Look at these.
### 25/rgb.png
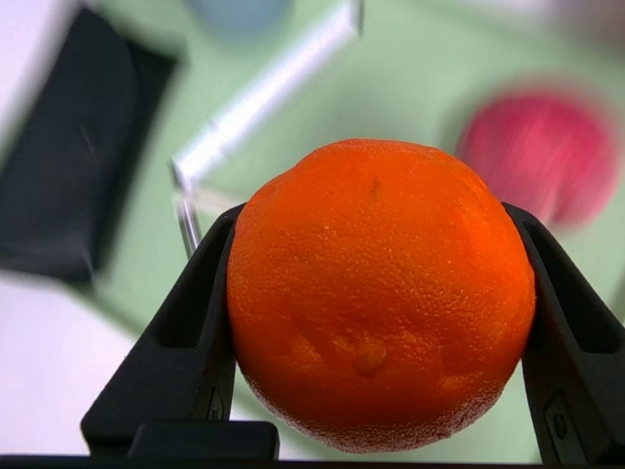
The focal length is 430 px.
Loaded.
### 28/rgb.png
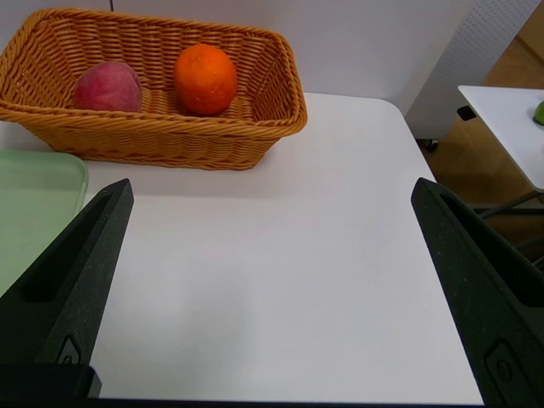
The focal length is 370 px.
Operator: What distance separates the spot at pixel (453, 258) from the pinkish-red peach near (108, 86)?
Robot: It's about 34 cm.
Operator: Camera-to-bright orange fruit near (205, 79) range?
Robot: Roughly 39 cm from the viewpoint.
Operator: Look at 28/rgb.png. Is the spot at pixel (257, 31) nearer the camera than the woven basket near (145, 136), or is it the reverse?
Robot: The woven basket near (145, 136) is nearer.
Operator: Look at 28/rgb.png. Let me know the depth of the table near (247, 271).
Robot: The table near (247, 271) sits about 34 cm away.
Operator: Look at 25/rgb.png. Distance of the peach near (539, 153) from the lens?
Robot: 18 cm.
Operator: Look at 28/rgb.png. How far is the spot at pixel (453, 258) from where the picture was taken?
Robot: Maybe 11 cm.
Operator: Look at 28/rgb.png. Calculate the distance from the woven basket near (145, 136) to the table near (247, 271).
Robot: ~16 cm
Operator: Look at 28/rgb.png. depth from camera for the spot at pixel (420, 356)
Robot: Somewhere near 32 cm.
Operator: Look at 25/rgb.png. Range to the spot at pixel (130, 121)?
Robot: Around 26 cm.
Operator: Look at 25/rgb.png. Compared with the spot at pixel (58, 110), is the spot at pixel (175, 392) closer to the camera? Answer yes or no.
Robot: yes
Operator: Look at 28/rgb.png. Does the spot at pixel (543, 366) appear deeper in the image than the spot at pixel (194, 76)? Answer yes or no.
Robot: no
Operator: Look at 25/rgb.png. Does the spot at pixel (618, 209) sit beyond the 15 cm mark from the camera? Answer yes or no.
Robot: yes
